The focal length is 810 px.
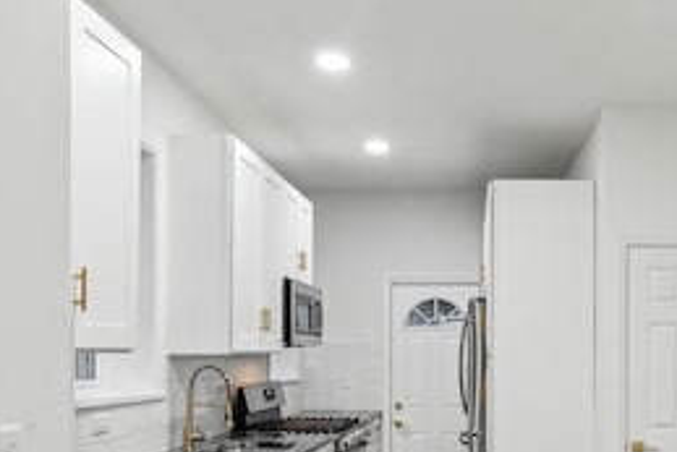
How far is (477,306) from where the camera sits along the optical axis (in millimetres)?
4762

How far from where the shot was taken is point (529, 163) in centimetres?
585

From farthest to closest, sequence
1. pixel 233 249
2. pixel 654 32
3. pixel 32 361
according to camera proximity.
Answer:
pixel 233 249 → pixel 654 32 → pixel 32 361

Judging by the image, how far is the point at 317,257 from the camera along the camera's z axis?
22.7 feet

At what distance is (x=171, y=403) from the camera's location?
13.1 feet

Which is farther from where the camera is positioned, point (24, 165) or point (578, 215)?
point (578, 215)

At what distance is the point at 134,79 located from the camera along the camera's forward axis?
2.71 m

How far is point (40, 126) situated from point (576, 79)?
295 centimetres

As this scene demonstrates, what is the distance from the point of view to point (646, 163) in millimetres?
4267

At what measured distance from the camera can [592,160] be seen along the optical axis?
15.6 feet

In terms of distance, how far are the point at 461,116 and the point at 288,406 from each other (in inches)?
111

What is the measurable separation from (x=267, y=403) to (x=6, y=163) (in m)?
3.72

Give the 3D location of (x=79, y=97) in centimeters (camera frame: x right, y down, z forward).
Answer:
(-66, -32, 237)

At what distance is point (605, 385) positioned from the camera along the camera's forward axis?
4.22 m

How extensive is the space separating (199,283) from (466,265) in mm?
3227

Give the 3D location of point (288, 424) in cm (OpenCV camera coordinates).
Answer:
(-30, 127, 513)

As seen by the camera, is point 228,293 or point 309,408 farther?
point 309,408

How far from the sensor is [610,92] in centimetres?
414

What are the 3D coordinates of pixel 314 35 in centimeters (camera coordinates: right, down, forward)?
(-7, -79, 365)

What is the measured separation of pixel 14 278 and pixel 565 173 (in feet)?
16.7

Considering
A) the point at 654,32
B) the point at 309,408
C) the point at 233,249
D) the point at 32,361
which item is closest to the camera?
the point at 32,361

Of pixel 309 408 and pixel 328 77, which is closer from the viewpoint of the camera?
pixel 328 77

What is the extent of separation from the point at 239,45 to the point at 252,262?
1.07 meters
